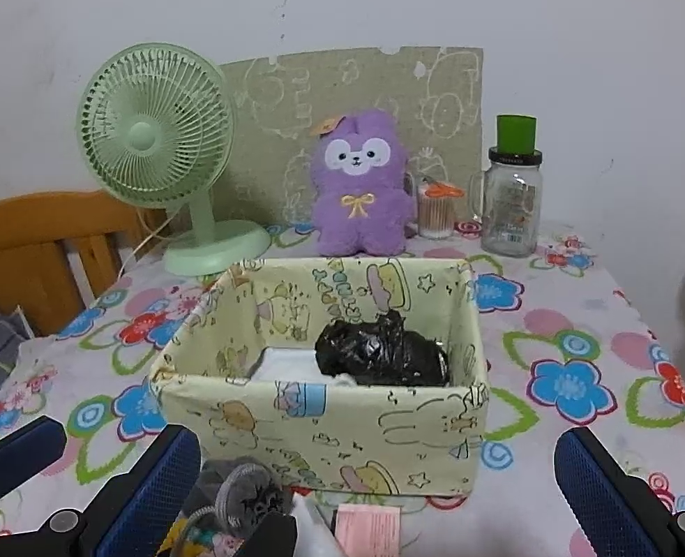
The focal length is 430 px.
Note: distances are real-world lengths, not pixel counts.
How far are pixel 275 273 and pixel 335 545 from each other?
220mm

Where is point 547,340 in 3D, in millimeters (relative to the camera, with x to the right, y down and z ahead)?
(198, 59, 381)

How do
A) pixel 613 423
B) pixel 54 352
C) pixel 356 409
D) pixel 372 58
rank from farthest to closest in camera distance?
pixel 372 58 → pixel 54 352 → pixel 613 423 → pixel 356 409

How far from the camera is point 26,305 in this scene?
2.894 feet

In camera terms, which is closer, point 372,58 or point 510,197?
point 510,197

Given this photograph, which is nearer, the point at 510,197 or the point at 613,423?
the point at 613,423

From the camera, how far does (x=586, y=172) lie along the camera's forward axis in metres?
0.61

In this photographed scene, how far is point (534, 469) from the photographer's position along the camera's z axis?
9.99 inches

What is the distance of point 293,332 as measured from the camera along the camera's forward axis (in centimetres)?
37.7

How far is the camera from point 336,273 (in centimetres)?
34.7

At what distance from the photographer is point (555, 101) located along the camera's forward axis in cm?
57.2

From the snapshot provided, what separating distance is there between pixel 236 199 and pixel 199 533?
0.60 m

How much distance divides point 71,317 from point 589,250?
1073mm

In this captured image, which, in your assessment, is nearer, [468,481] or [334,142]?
[468,481]

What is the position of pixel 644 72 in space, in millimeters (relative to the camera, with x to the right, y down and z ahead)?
(478, -349, 513)

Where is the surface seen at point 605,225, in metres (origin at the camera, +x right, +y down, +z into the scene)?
(0.453, -0.100, 0.642)

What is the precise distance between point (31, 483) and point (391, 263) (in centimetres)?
36.4

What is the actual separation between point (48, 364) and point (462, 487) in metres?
0.46

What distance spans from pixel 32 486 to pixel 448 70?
718mm

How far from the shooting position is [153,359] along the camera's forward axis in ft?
1.36

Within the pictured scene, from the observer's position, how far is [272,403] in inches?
8.57

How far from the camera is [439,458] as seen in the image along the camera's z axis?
22.4 centimetres

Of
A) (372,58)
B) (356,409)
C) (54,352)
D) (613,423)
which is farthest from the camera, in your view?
(372,58)
